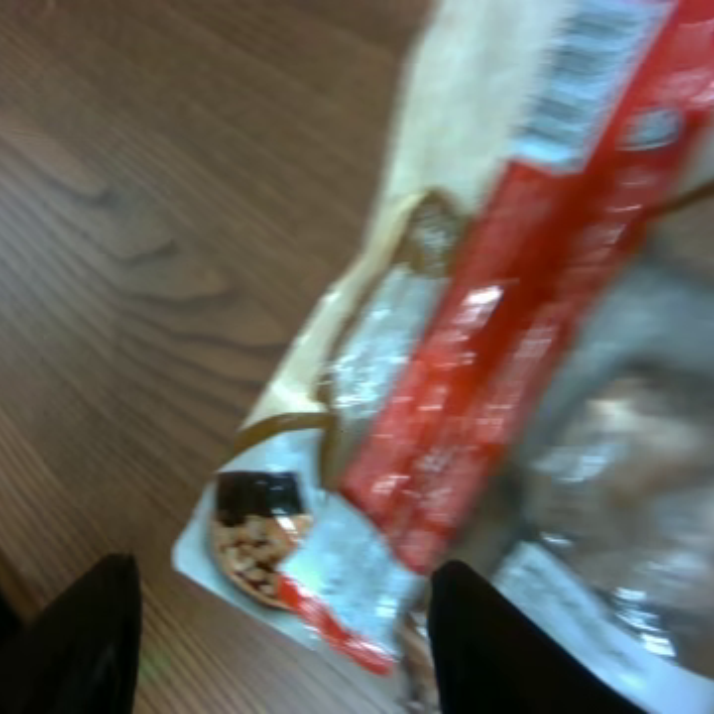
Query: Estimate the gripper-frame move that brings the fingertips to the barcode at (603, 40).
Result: Right 0.057 meters; up 0.075 meters; forward 0.060 meters.
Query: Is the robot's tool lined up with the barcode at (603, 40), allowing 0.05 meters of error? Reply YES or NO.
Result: NO.
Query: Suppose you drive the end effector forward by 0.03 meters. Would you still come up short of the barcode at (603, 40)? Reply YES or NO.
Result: YES.
